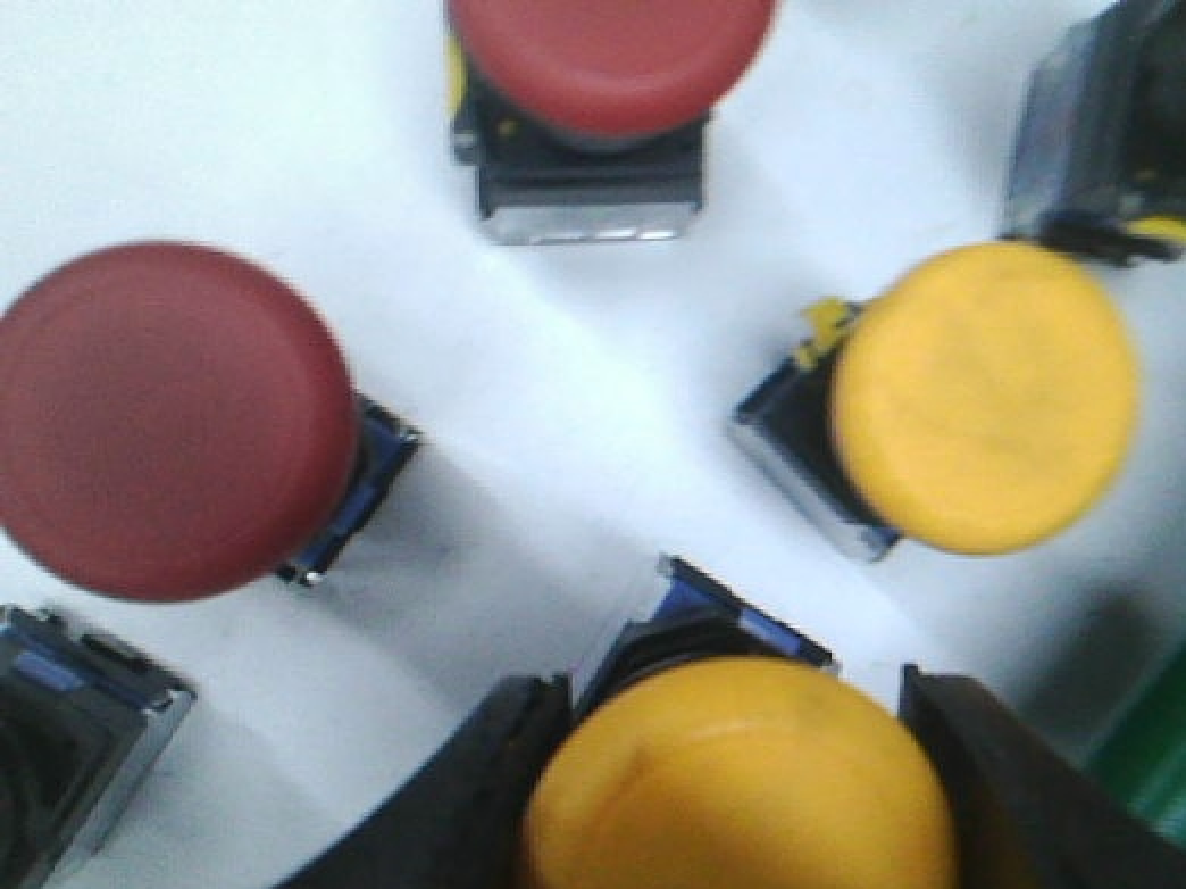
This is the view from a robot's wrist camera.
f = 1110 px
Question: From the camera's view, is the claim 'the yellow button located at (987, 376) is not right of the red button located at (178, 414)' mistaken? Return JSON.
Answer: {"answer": "yes"}

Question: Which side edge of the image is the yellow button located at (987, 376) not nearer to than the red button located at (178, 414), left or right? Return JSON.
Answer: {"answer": "left"}

